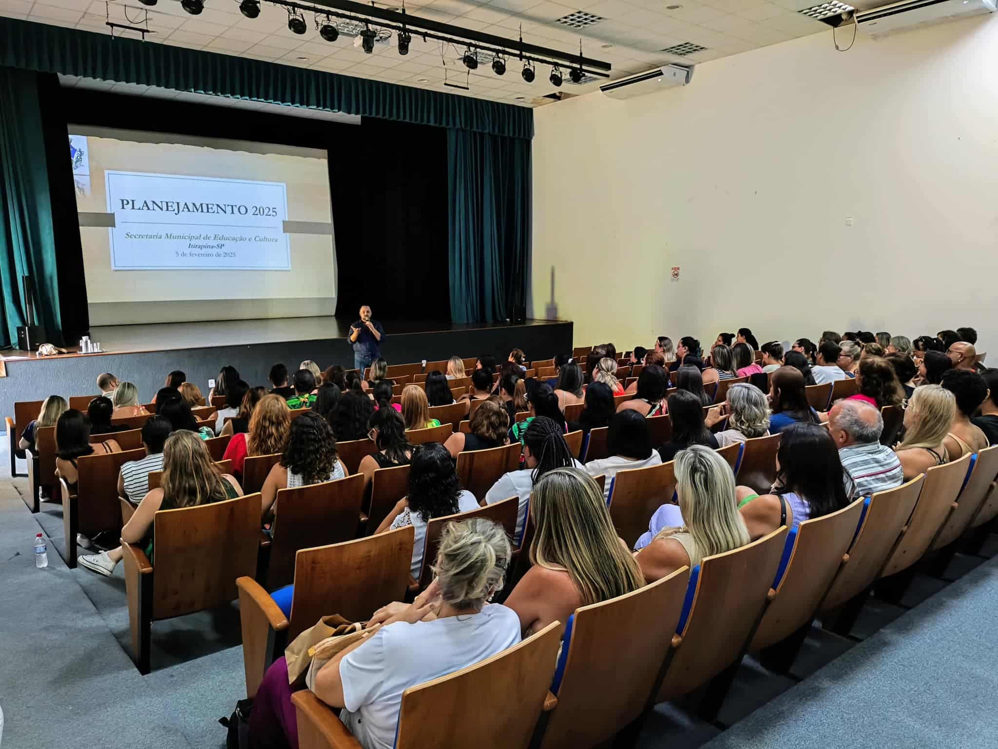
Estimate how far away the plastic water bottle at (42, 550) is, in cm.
374.0
